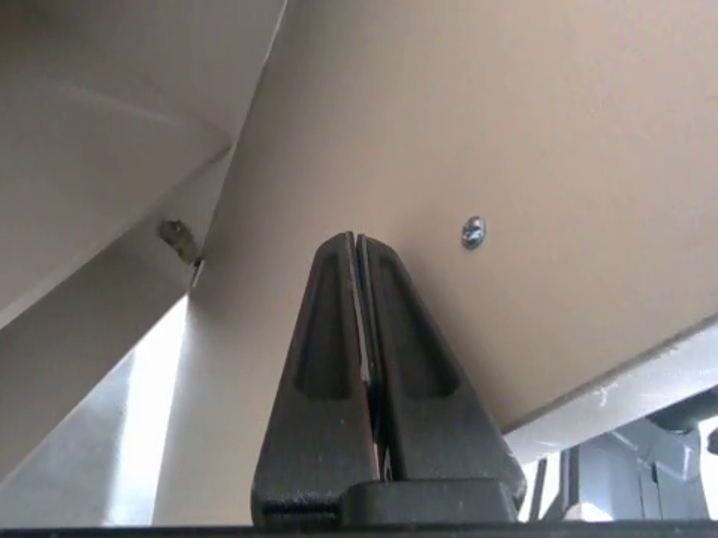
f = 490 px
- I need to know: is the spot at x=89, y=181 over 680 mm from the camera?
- no
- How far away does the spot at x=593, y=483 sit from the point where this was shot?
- 394 mm
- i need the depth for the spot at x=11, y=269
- 297 mm
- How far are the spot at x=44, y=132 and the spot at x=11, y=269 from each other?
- 141 mm
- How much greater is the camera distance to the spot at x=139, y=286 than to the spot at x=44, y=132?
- 292 mm
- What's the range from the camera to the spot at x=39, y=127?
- 378 mm
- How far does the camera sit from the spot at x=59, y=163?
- 368 mm
